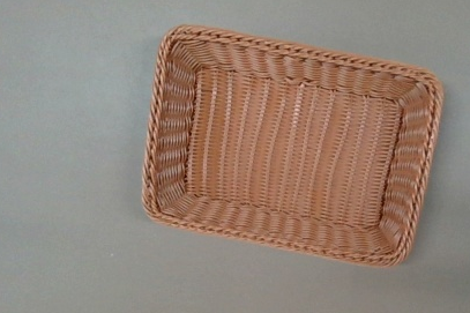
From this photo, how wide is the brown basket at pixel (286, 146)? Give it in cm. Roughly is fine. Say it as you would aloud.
twenty-four centimetres
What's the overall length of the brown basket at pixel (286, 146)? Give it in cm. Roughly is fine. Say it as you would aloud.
thirty-four centimetres
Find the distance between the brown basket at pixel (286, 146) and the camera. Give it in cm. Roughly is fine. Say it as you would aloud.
sixty centimetres
